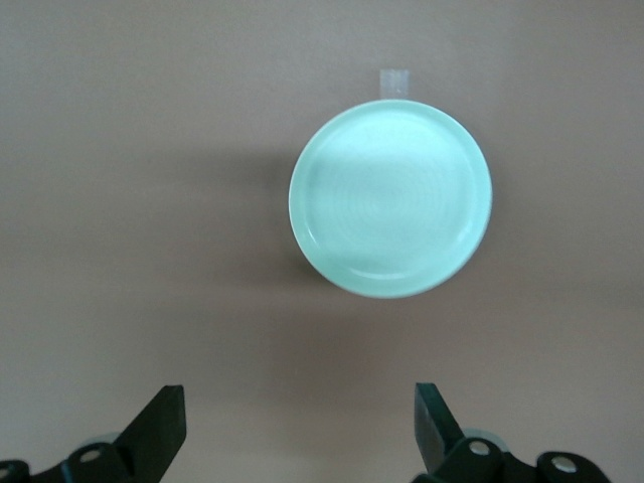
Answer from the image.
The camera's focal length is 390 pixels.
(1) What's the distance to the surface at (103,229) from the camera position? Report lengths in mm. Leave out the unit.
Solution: 391
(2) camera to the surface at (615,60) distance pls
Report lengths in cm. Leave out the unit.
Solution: 33
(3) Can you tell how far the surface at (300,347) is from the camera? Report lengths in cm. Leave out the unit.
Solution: 43
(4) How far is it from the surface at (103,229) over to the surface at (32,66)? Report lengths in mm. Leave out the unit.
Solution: 154
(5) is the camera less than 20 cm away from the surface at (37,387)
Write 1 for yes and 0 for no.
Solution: 0
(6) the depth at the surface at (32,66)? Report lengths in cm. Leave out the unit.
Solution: 34
